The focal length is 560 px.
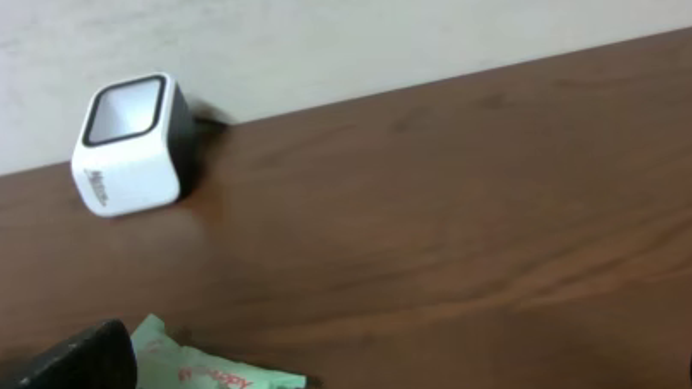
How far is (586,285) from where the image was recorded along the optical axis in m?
0.315

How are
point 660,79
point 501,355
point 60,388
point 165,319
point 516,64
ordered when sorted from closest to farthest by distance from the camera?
point 60,388 < point 501,355 < point 165,319 < point 660,79 < point 516,64

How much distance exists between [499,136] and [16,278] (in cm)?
41.8

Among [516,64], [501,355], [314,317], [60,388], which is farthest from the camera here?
[516,64]

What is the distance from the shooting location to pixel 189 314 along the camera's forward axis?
38.9 centimetres

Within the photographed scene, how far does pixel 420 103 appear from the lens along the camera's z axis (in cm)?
57.0

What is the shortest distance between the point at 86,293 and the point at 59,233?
0.116 m

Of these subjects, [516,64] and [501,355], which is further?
[516,64]

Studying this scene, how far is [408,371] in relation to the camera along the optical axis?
302 millimetres

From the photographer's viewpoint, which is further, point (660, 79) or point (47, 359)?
point (660, 79)

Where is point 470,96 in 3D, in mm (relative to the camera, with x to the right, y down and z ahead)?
(127, -100, 553)

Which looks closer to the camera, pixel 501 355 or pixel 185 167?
pixel 501 355

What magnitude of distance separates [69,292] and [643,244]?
0.412m

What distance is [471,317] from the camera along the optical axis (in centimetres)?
31.9

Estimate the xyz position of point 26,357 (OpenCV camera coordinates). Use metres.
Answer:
(-0.210, 0.107, 0.397)

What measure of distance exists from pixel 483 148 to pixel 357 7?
210mm

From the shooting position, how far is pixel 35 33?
0.589 meters

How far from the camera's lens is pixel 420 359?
12.04 inches

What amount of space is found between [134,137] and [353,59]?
23.3 centimetres

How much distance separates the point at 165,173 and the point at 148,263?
0.276 feet

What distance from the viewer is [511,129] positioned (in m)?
0.481

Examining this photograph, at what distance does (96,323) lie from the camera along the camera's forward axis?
40.9 cm

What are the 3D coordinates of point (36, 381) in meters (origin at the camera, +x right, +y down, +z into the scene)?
(-0.041, 0.025, 0.080)
